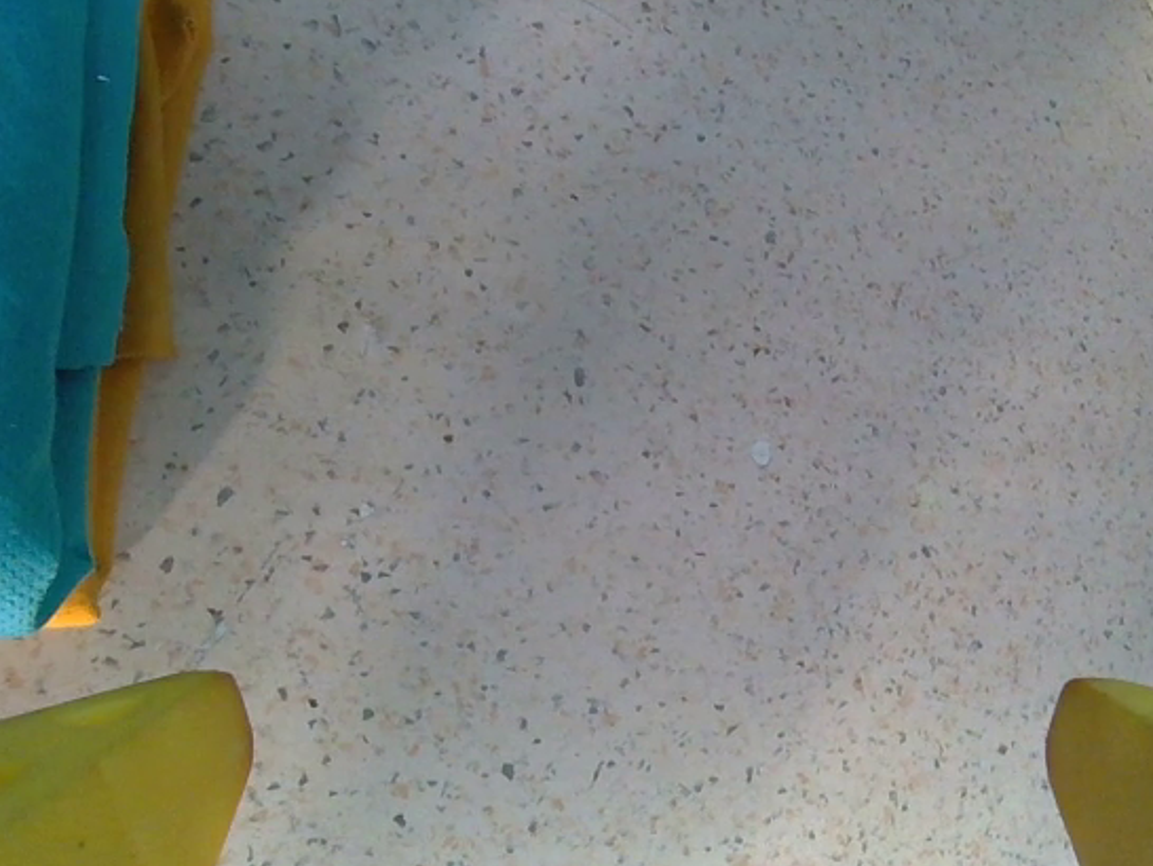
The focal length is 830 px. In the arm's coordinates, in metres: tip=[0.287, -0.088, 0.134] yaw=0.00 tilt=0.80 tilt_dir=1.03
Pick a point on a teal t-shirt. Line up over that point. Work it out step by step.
Teal t-shirt: pixel (24, 231)
Spot straight below the gripper: (410, 644)
Error right in the image: about -0.076 m
Error up in the image: about 0.068 m
Image right, in the arm's axes = (cos(yaw), sin(yaw)) = (cos(0.00), sin(0.00)) = (1.000, 0.000)
Image up, in the arm's axes = (-sin(yaw), cos(yaw)) = (0.000, 1.000)
Move = error right * image right + error up * image up = -0.076 * (1.000, 0.000) + 0.068 * (0.000, 1.000) = (-0.076, 0.068) m
Goal = tip + move = (0.287, -0.088) + (-0.076, 0.068) = (0.211, -0.020) m
Distance to move = sqrt((-0.076)^2 + 0.068^2) = 0.102 m
Lined up before moving (within 0.02 m)? 0.102 >= 0.02, so no
